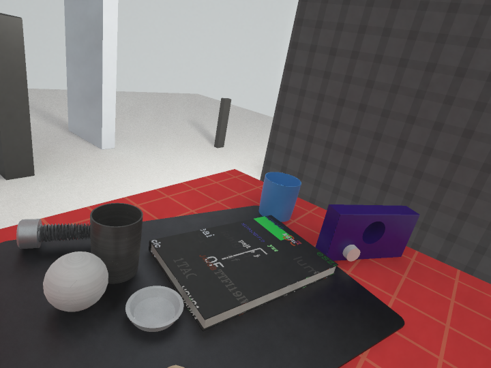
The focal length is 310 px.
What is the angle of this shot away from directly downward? 68°
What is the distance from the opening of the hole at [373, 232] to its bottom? 0.9in
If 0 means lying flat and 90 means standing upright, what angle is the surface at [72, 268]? 26°
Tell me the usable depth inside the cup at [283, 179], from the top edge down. 2.3in
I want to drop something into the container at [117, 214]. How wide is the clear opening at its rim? 1.8in
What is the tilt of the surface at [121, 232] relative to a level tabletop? 90°
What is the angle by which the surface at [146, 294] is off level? 63°
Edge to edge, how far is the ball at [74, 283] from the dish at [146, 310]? 0.8in
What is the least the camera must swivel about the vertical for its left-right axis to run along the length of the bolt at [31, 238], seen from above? 22°
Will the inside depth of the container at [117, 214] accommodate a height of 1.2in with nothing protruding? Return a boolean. True
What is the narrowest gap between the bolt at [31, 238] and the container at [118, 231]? 0.8in
